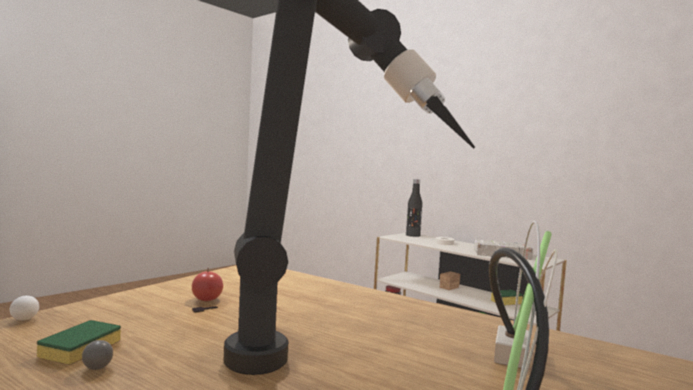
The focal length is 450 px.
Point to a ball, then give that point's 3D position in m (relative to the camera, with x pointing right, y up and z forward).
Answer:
[24,308], at (-0.562, -0.198, 0.793)

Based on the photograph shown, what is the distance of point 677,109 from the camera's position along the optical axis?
230.4 centimetres

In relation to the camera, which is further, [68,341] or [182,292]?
[182,292]

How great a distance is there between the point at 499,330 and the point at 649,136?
2.15 metres

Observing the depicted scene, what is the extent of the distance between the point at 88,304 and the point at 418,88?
29.99 inches

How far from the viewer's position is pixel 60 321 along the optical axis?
2.668 feet

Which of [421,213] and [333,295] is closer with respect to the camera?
[333,295]

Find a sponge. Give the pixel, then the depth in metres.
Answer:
[76, 340], 0.677 metres

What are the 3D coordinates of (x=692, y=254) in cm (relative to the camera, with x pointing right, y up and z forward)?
(173.4, -30.0, 227.7)

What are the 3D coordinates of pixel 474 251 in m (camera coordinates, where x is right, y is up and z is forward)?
(0.444, -0.197, 1.578)

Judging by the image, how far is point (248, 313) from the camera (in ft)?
2.18

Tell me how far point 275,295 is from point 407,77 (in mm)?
415

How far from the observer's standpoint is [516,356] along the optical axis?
1.521 ft

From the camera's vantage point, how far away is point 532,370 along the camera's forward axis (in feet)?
1.52

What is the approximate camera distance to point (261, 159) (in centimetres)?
65.5

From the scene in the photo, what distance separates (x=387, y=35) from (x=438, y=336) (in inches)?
21.59

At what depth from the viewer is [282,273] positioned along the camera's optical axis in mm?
657

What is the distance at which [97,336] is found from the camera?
69.7cm

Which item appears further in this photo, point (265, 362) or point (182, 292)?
point (182, 292)
